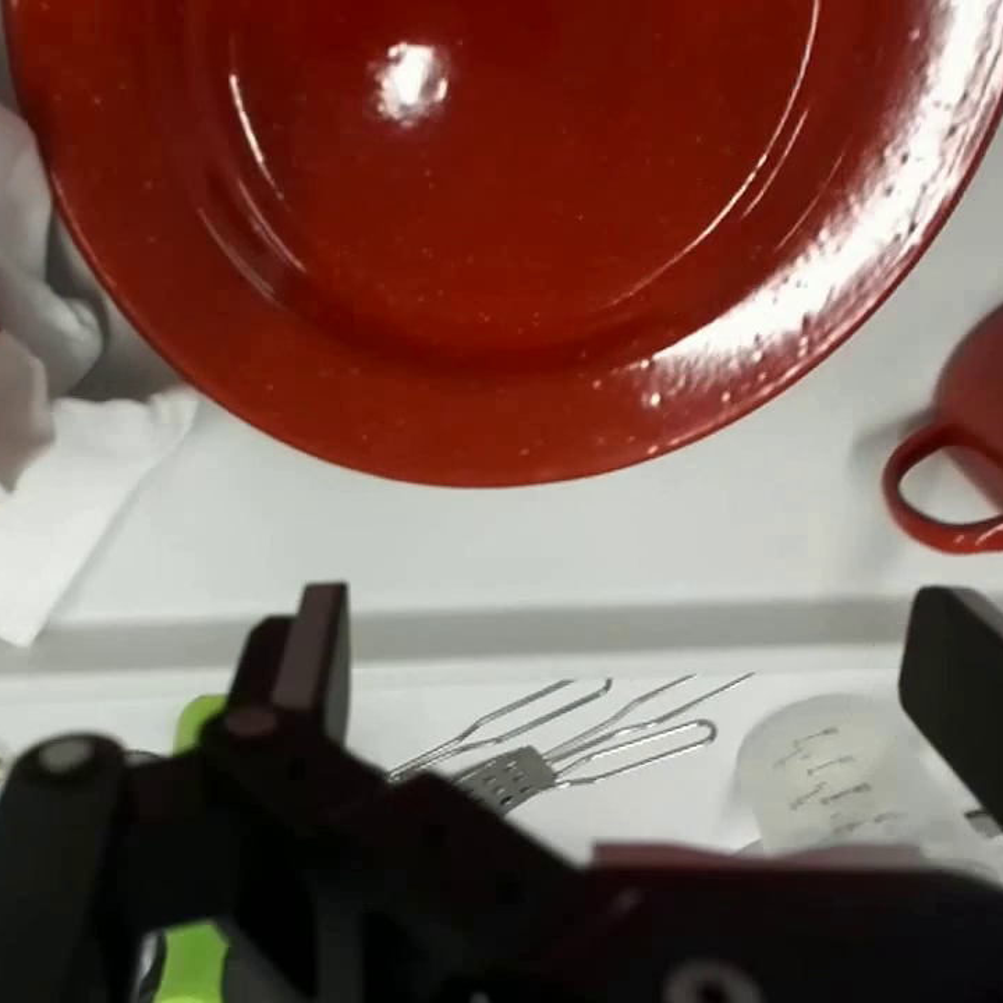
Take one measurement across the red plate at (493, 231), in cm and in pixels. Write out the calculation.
True size ~ 23.5 cm
Edge pixels: (78, 242), (927, 242)
Size in the image = 927 - 78 = 849 px
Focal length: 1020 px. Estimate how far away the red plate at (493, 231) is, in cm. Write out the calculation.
Distance from the camera = focal length * true size / size in the image = 1020 * 23.5 / 849 = 28.2 cm
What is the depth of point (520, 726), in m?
0.43
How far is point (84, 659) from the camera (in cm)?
37.0
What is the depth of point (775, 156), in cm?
28.9
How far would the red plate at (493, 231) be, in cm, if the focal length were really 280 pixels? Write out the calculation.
Distance from the camera = focal length * true size / size in the image = 280 * 23.5 / 849 = 7.8 cm
